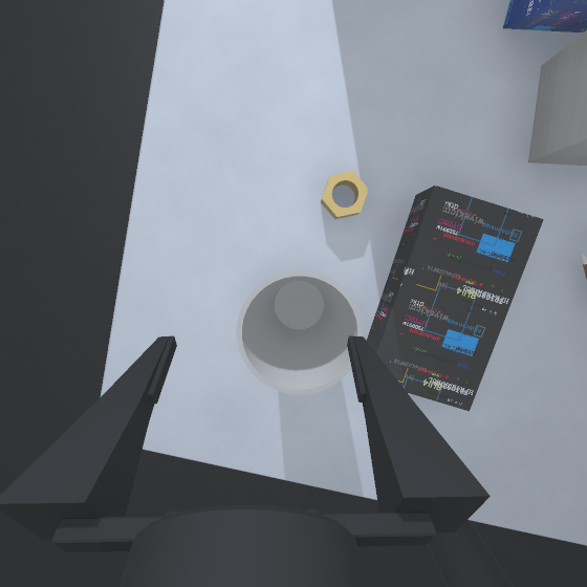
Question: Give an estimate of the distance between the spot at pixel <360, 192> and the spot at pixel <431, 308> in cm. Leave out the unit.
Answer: 10.3

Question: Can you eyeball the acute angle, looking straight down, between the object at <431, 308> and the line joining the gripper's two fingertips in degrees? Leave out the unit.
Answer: 73

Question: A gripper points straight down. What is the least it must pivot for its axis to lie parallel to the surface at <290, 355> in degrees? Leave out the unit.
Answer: 6

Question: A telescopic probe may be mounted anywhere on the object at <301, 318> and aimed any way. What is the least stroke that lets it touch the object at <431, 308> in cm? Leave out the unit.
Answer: 3.7

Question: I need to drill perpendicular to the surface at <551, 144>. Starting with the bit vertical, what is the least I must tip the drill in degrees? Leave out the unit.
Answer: 90

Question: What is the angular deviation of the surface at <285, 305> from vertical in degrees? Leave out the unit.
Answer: 90

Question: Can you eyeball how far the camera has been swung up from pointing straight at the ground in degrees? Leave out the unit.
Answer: 7

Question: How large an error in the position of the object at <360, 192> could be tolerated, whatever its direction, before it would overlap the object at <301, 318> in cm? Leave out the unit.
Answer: 5.2

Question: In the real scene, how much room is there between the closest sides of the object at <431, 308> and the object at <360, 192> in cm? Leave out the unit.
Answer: 4.1

